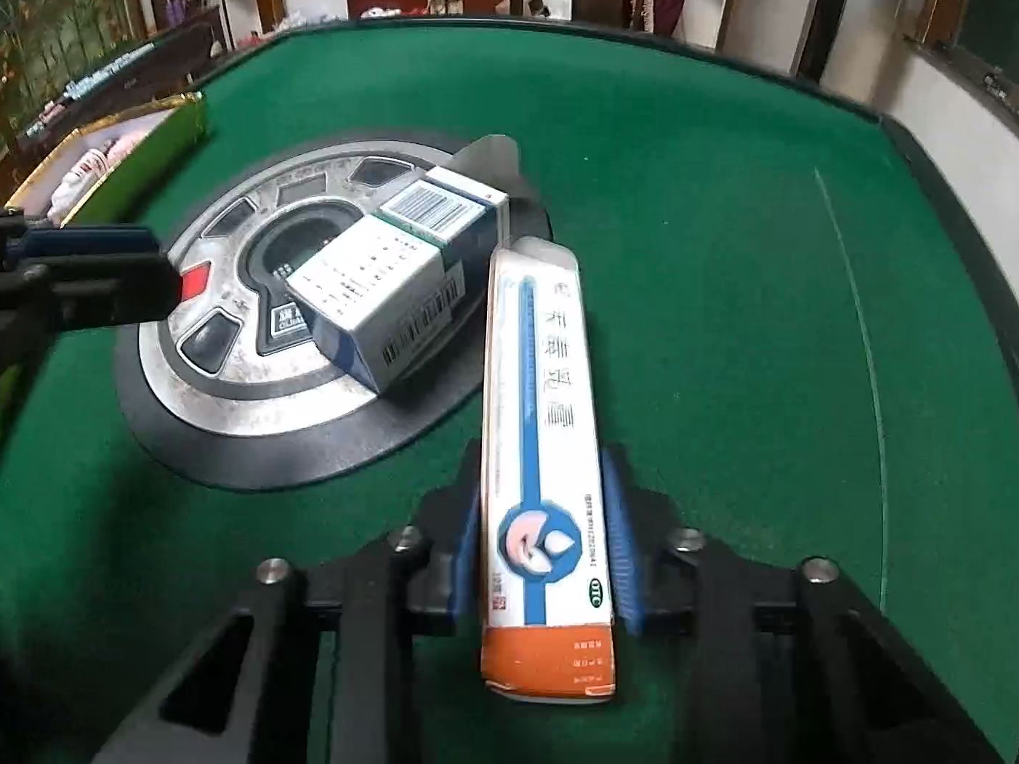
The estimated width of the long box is 3.0 cm.
